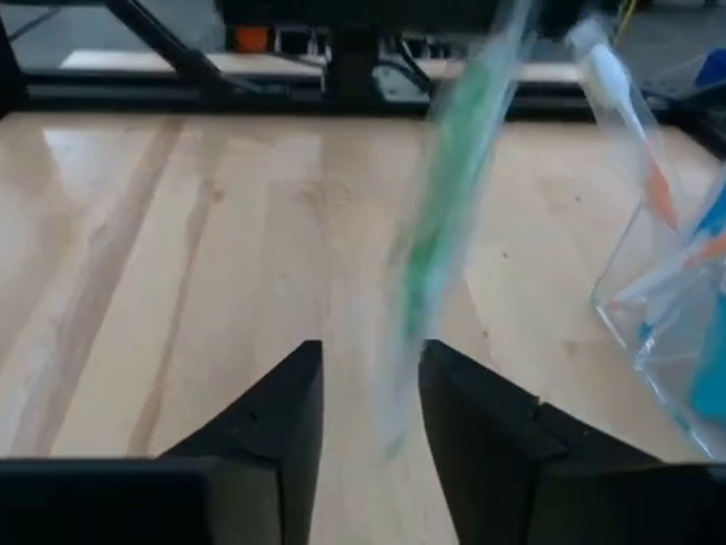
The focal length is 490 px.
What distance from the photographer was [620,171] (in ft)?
1.586

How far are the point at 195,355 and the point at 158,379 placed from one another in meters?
0.025

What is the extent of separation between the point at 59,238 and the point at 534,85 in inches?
20.48

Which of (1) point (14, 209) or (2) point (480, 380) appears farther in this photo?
(1) point (14, 209)

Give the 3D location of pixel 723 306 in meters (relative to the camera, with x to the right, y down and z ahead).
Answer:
(0.173, 0.016, 0.249)

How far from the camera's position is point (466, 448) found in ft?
0.265

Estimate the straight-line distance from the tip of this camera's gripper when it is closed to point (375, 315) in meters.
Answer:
0.204

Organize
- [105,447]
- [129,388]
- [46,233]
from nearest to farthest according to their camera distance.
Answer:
[105,447] < [129,388] < [46,233]

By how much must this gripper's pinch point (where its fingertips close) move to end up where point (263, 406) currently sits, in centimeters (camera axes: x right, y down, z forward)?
(-1.6, 0.1, -3.8)

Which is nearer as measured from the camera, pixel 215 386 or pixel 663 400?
pixel 215 386

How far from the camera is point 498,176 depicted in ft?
1.504

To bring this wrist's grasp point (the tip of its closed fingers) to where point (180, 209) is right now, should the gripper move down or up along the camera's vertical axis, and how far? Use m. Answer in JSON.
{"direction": "up", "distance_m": 0.069}

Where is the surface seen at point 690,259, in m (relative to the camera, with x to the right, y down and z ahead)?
(0.169, -0.007, 0.268)

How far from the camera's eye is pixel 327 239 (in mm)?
366

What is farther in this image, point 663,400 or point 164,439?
point 663,400

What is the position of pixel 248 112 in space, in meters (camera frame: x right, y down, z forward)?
(-0.121, -0.168, 0.509)

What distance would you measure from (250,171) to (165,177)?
7.3cm

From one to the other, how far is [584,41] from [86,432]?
32.4 centimetres

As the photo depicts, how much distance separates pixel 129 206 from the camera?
0.374 m

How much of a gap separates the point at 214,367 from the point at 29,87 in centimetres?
42.3

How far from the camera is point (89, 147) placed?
0.436m

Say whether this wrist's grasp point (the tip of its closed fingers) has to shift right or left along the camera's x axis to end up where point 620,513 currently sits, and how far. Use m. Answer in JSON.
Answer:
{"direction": "right", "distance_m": 0.022}

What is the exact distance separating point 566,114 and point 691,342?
1.153 feet

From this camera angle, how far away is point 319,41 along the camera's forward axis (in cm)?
54.2

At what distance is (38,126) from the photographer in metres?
0.460

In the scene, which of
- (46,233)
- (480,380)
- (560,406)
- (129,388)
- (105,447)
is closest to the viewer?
(480,380)

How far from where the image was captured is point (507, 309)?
0.328 metres
